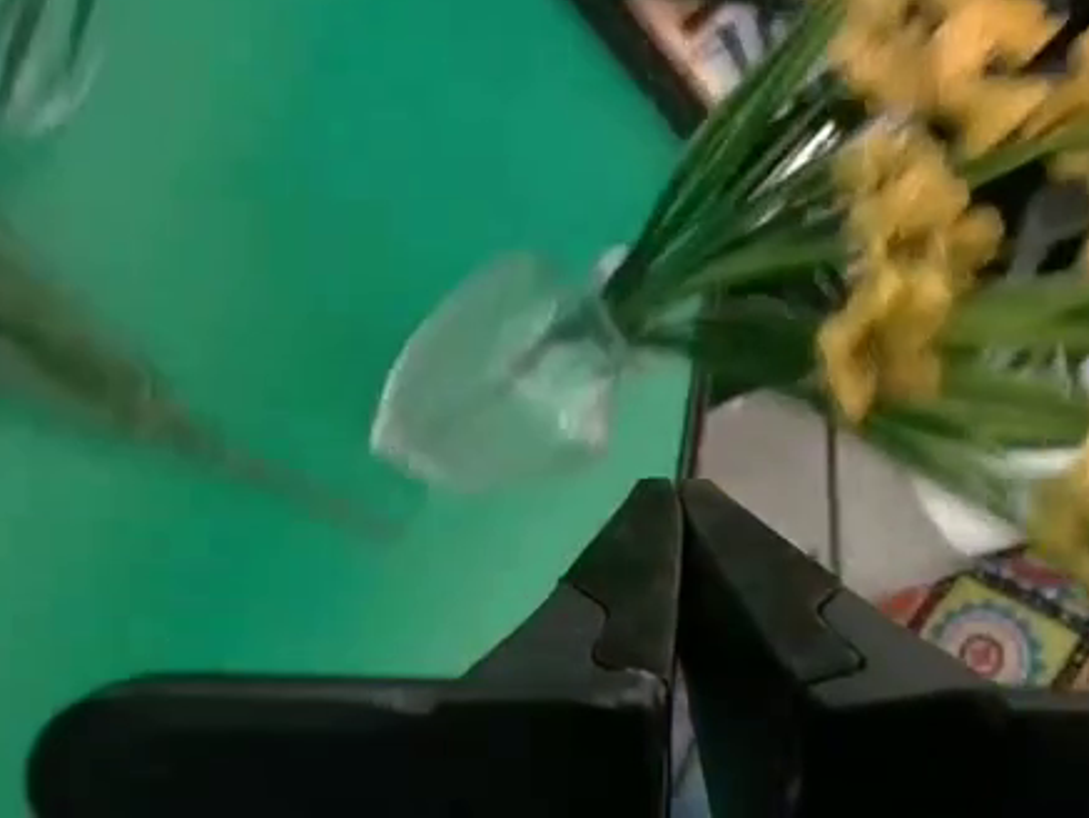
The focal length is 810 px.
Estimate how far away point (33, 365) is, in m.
0.252
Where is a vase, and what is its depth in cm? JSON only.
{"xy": [494, 417], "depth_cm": 29.8}
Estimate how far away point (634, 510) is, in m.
0.093
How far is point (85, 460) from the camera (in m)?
0.256
